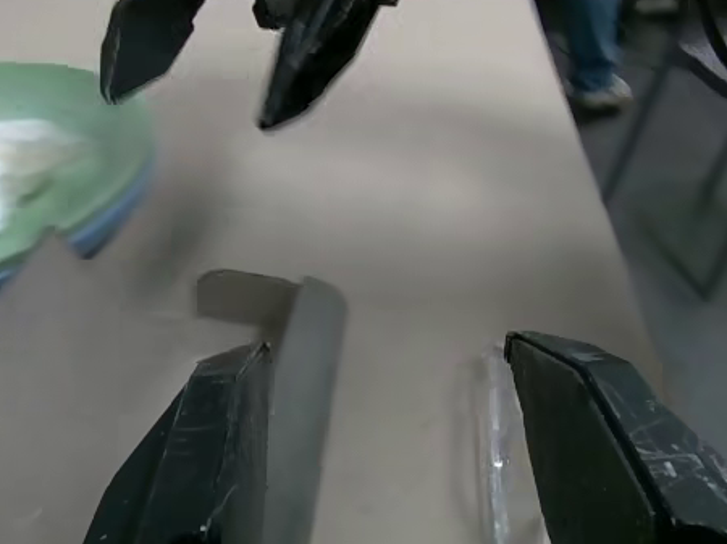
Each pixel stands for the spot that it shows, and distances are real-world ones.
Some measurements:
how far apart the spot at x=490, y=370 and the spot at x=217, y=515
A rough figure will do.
19 cm.
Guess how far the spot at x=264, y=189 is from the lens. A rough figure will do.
32 cm.
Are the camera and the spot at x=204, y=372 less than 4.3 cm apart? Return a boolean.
False
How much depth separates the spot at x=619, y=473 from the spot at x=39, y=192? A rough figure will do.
23 cm.
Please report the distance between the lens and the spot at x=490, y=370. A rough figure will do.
24 cm.
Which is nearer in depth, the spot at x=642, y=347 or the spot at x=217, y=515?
The spot at x=217, y=515.
